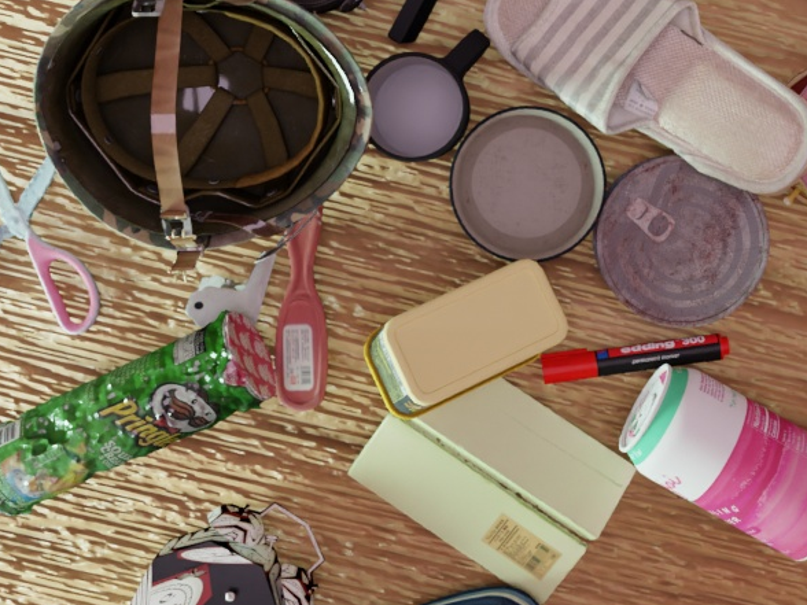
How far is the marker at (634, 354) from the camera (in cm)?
97.4
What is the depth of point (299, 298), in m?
0.95
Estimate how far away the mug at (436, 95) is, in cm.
93.1
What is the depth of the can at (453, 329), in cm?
91.1
